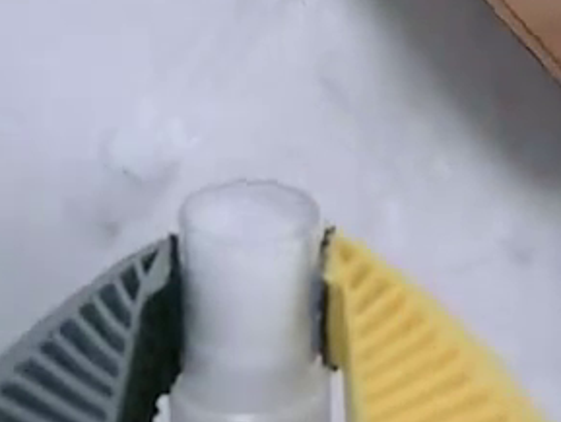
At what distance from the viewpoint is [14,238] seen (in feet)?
1.158

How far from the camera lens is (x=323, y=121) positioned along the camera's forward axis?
1.018 ft

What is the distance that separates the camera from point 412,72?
0.299m

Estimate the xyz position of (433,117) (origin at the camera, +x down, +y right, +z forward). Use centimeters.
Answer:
(-3.2, 5.2, 29.8)

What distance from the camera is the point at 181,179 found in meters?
0.328

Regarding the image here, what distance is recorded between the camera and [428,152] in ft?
0.982

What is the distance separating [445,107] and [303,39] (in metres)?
0.056

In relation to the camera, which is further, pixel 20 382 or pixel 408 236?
pixel 408 236

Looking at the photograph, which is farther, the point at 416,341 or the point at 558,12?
the point at 558,12

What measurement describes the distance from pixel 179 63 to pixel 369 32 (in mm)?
74

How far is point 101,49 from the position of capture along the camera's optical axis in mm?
336

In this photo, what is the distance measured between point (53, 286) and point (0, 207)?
39mm

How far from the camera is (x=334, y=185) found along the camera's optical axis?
31.1cm

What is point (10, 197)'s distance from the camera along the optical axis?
13.89 inches

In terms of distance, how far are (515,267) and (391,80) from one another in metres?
0.075

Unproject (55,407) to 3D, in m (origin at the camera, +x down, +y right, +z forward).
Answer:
(0.021, -0.024, 0.097)

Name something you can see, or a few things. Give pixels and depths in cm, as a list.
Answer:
- box (530,41): 26.7 cm
